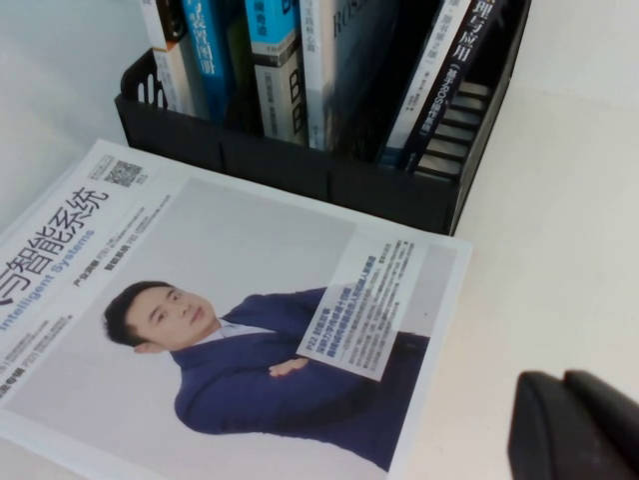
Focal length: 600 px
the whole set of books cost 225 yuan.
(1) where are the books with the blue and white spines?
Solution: in the black slotted holder
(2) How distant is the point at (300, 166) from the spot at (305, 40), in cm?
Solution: about 8.8 cm
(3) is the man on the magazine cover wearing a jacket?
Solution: yes, he's wearing a dark blue one.
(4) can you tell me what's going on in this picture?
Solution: a magazine with a man in a dark blue jacket on its cover lies on a white surface. behind it is a black slotted holder with several books standing in it. a dark gripper part pokes in at the bottom right corner.
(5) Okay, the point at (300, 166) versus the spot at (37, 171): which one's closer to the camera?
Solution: the point at (300, 166)
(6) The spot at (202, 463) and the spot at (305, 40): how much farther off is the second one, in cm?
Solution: about 10.9 cm
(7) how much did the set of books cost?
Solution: the set of books cost 225 yuan.
